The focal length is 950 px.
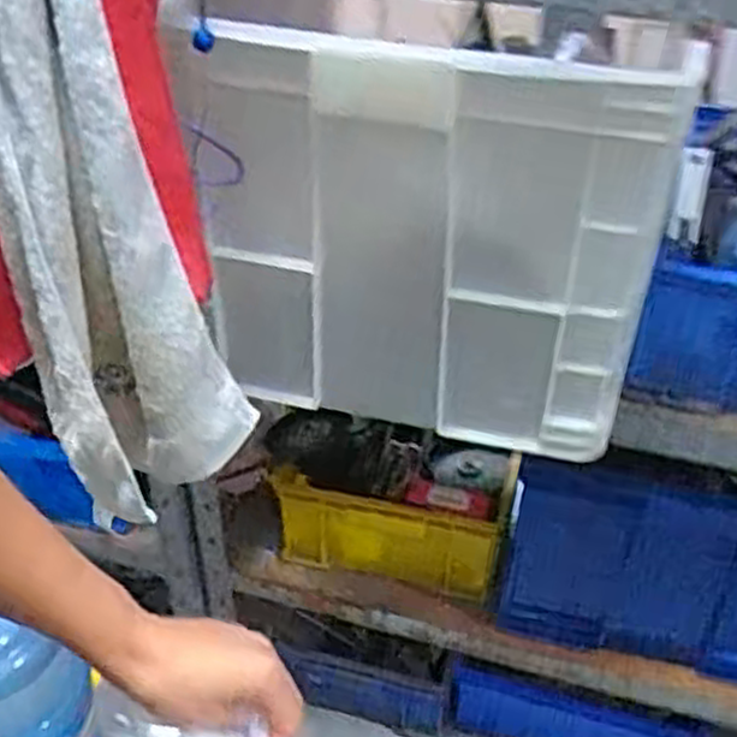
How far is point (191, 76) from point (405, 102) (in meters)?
0.157

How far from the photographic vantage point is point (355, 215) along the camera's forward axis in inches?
29.15

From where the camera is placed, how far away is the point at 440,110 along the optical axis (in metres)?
0.666

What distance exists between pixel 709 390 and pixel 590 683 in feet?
1.385

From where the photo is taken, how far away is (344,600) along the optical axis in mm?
1169

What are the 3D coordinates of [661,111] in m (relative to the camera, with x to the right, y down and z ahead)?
(0.192, -0.166, 0.644)

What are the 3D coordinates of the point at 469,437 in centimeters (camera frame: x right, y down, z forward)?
(8.9, 6.2, 83.0)

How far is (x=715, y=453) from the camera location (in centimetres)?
88.3

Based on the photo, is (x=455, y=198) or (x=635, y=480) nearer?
(x=455, y=198)

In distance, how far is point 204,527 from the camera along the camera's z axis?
1.182 m

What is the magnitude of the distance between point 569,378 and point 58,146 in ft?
1.371

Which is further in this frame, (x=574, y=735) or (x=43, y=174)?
(x=574, y=735)

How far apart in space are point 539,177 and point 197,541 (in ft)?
2.328

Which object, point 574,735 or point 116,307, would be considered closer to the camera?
point 116,307

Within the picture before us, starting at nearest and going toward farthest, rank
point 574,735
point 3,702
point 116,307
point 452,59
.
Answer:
1. point 452,59
2. point 116,307
3. point 3,702
4. point 574,735

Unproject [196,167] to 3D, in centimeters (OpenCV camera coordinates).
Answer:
(-13.3, -15.2, 75.5)

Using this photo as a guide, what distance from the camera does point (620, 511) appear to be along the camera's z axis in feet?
3.273

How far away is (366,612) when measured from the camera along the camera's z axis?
1.174 metres

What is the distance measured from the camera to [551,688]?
1.202 m

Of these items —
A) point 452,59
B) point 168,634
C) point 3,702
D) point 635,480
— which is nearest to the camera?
point 168,634

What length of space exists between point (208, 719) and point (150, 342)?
1.086ft

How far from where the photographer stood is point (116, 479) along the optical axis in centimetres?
77.5

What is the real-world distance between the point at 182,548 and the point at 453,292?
0.614 m
